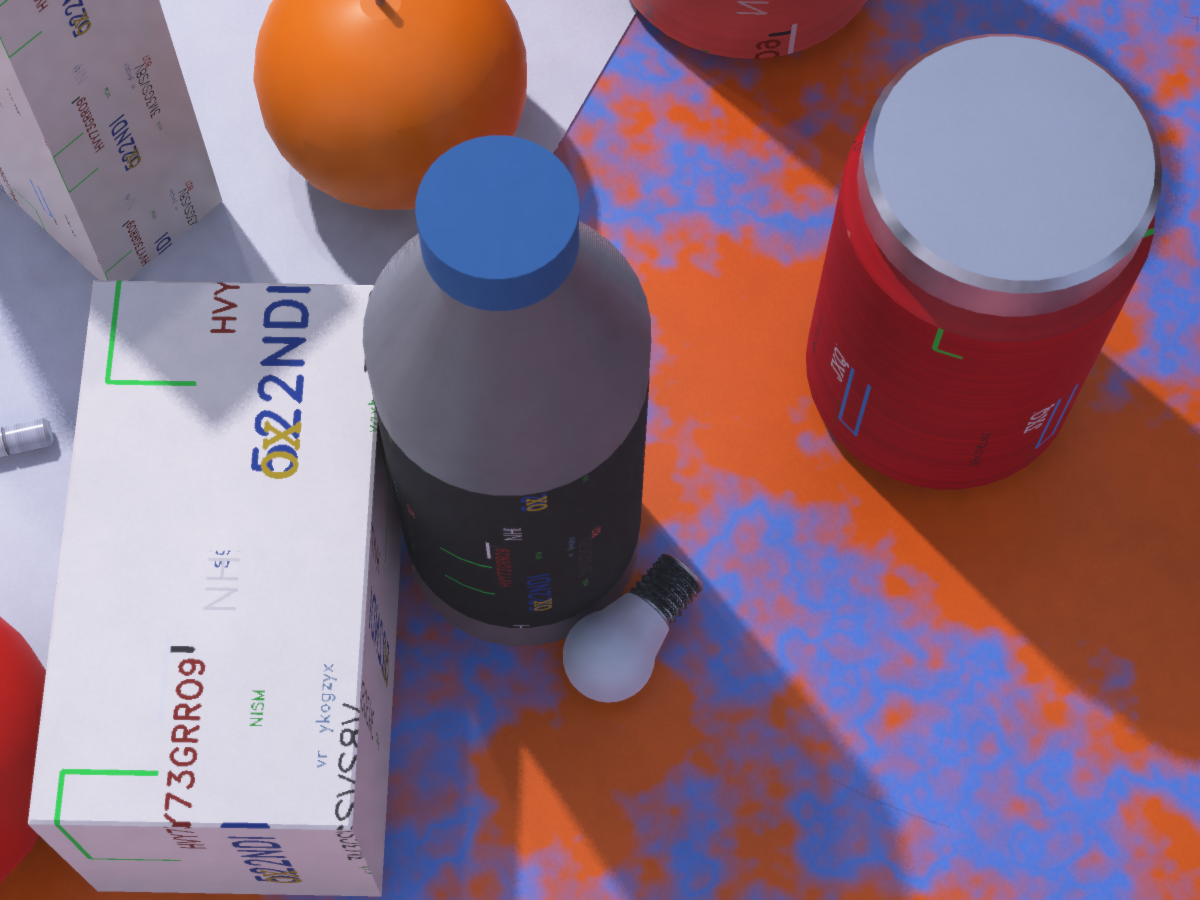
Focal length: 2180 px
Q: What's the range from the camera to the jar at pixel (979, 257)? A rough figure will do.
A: 0.46 meters
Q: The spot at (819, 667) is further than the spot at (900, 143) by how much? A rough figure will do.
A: 0.07 meters
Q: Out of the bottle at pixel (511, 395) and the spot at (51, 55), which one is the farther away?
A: The spot at (51, 55)
